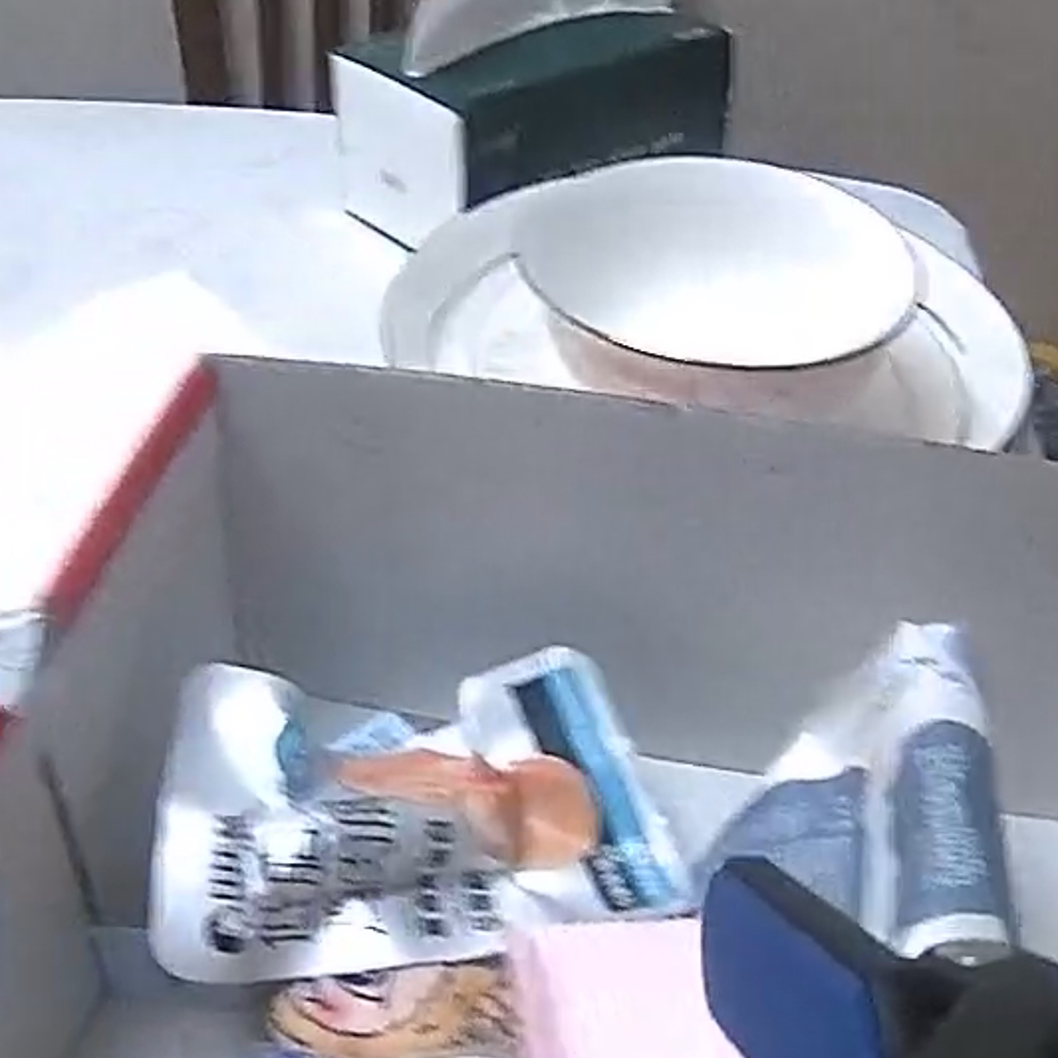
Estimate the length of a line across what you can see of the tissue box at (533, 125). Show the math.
Physical size: about 16.5 cm
Opposite edges: (340, 146), (727, 106)
Size in the image = sqrt((727 - 340)^2 + (146 - 106)^2) = 389 px
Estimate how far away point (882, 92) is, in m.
1.248
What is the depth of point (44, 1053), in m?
0.302
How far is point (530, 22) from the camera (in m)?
0.568
